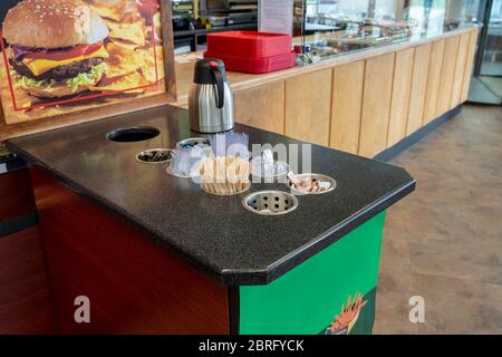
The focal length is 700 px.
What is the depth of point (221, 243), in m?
1.74
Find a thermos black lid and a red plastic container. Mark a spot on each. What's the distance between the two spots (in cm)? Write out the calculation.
Thermos black lid: pixel (208, 70), depth ≈ 239.1 cm
Red plastic container: pixel (256, 63), depth ≈ 321.5 cm
Gap in the image plane ≈ 23.5 cm
Depth gap = 321.5 - 239.1 = 82.4 cm
Distance = sqrt(gap in the image plane^2 + depth gap^2) = sqrt(23.5^2 + 82.4^2) = 85.7 cm
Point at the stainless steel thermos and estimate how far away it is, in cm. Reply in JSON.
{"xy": [210, 98], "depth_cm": 239.1}
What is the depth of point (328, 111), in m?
3.85
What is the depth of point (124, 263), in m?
2.08
